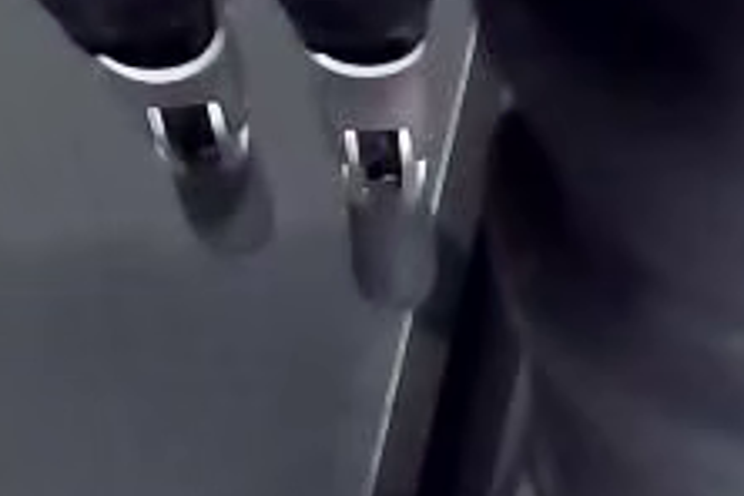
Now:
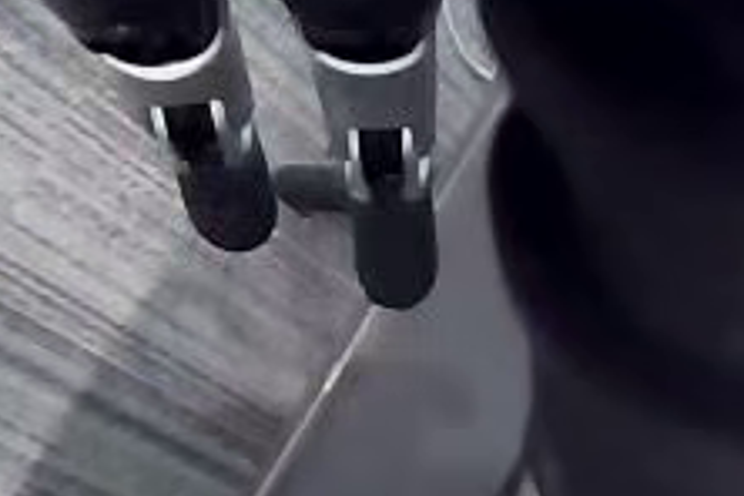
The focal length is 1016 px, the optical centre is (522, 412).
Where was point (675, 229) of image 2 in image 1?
on the gripper
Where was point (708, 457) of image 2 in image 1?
on the gripper
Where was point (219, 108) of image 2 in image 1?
on the gripper
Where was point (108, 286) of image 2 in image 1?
out of view
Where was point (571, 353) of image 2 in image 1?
on the gripper
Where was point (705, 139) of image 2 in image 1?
on the gripper
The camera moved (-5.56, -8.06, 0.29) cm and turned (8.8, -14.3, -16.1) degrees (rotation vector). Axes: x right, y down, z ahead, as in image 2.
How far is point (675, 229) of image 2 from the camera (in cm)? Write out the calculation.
Same point in image 1: it moves with the camera, so can't triangulate
Estimated depth ≈ 6.6 cm
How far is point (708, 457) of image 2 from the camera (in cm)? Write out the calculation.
Same point in image 1: it moves with the camera, so can't triangulate
Estimated depth ≈ 7.7 cm
